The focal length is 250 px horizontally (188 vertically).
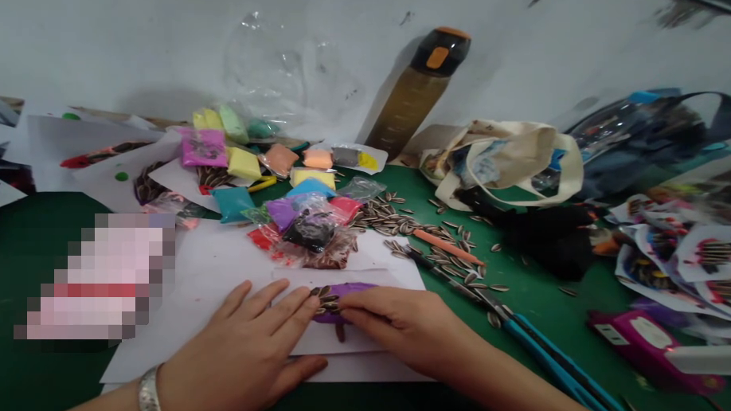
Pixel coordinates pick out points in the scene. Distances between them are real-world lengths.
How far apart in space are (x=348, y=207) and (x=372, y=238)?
2.57 inches

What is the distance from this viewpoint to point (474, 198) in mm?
466

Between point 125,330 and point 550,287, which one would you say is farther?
point 550,287

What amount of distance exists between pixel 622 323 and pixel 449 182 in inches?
12.11

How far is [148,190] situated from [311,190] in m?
0.199

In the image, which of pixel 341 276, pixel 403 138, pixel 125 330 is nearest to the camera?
pixel 125 330

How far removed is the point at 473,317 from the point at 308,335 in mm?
200

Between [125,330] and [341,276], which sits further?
[341,276]

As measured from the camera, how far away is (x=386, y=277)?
292 millimetres

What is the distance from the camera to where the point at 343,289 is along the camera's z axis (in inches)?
10.38

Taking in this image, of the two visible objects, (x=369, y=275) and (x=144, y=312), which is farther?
(x=369, y=275)

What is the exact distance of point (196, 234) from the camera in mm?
251

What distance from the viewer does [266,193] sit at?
346 mm

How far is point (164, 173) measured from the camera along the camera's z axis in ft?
0.873

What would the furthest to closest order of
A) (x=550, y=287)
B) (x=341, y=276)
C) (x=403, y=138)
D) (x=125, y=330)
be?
(x=403, y=138), (x=550, y=287), (x=341, y=276), (x=125, y=330)

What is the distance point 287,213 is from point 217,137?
0.174m

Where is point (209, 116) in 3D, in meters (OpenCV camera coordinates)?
(-0.234, -0.177, 0.351)

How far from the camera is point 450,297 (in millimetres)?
315

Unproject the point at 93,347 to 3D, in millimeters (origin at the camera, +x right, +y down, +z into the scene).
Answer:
(-214, 149, 140)

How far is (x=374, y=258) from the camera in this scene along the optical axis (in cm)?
31.5

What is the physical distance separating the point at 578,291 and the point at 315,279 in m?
0.371

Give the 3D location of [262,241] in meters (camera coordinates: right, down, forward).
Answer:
(-0.122, 0.056, 0.270)

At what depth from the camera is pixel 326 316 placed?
0.753 feet
